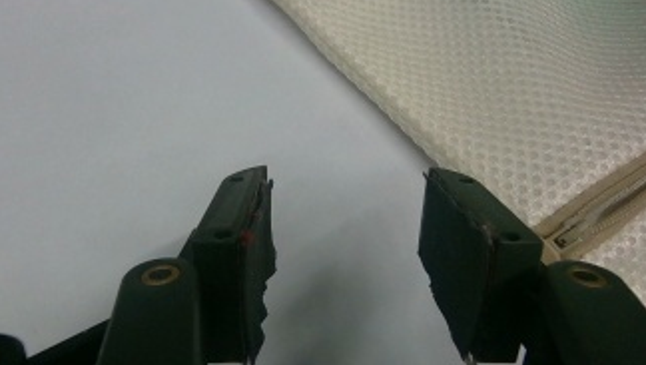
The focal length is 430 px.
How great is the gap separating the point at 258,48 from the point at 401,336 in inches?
5.05

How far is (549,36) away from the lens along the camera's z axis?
19.5 centimetres

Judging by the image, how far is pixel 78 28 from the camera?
0.18 m

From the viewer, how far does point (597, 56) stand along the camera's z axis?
0.19m

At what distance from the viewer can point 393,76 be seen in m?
0.17

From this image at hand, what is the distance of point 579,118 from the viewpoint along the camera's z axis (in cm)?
16.7

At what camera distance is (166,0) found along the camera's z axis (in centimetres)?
19.8

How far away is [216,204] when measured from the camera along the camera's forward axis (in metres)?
0.09

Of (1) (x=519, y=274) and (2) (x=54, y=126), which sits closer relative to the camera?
(1) (x=519, y=274)

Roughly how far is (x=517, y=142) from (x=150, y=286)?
5.50 inches

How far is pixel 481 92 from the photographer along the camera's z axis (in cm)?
17.4

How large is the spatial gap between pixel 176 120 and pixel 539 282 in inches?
5.22

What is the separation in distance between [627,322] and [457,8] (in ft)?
0.55

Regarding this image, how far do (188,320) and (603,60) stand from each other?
0.663 feet

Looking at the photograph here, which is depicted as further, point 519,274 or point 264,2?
point 264,2

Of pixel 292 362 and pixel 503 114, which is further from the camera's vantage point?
pixel 503 114

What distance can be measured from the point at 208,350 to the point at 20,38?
17.4 centimetres

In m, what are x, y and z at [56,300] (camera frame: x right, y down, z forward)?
(-0.077, 0.034, 0.122)

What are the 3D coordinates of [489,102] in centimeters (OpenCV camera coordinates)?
(6.5, -3.1, 17.1)

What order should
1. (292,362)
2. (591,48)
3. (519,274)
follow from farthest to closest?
(591,48)
(292,362)
(519,274)

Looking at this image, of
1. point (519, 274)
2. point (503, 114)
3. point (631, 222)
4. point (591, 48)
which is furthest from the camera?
point (591, 48)

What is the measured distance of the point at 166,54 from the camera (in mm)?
179

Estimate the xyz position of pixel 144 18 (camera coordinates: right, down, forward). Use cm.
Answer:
(-8.0, -7.3, 19.1)
